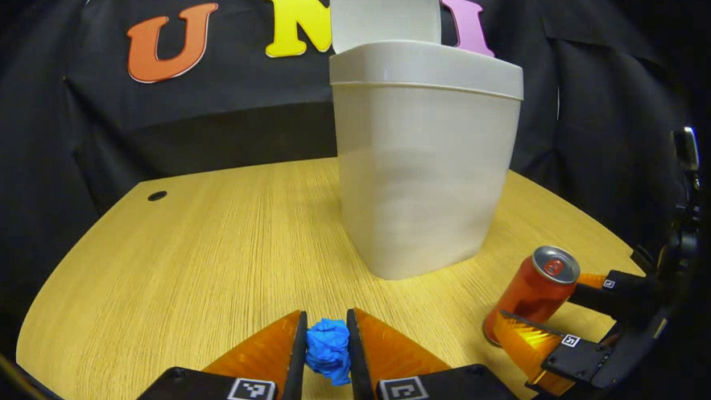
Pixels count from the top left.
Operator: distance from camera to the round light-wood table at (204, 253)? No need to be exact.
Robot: 31 cm
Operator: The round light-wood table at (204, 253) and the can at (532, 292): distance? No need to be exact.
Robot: 39 cm
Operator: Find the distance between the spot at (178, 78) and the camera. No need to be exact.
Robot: 48 cm
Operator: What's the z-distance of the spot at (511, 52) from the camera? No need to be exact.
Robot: 63 cm
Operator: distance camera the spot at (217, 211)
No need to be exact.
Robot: 43 cm
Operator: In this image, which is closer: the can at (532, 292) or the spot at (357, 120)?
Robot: the can at (532, 292)
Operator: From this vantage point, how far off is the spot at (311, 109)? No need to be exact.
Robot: 63 cm
